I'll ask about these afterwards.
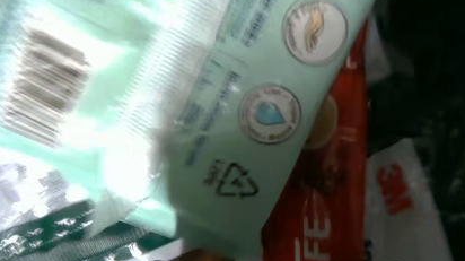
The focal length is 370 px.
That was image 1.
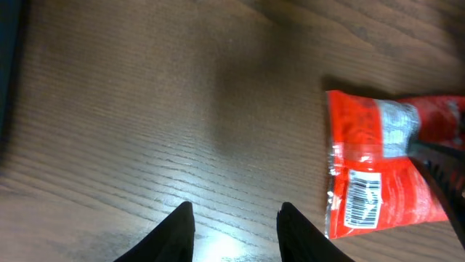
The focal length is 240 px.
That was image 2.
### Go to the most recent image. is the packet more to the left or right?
Right

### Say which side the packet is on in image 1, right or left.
Right

